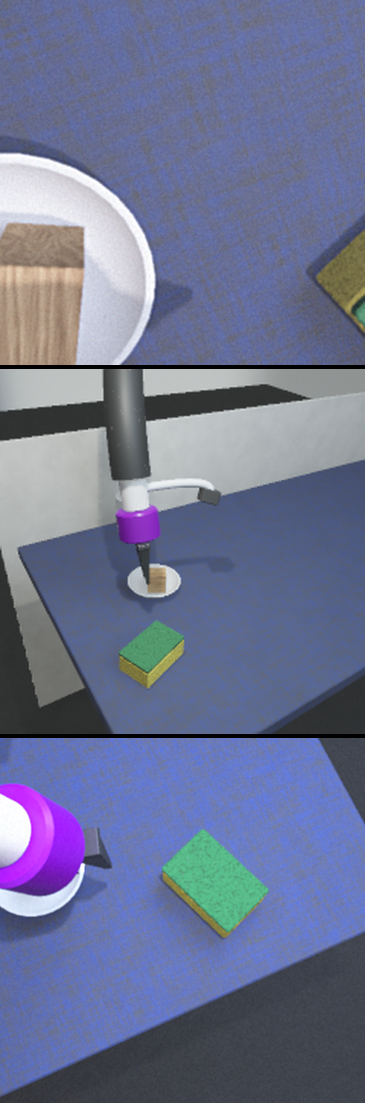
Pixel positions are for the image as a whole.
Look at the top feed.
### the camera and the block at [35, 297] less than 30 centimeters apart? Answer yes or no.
Yes.

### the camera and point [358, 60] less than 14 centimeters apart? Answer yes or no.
No.

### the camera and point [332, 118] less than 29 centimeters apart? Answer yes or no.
Yes.

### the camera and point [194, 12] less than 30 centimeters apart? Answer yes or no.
Yes.

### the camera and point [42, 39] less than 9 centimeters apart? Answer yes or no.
No.

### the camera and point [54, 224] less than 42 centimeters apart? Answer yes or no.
Yes.

